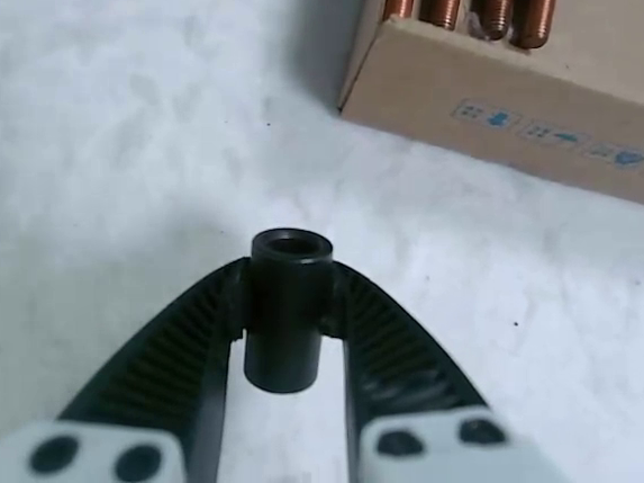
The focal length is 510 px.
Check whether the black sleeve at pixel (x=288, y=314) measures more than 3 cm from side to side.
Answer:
No
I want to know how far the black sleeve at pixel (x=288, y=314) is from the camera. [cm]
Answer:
12
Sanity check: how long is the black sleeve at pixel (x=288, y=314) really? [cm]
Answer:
4
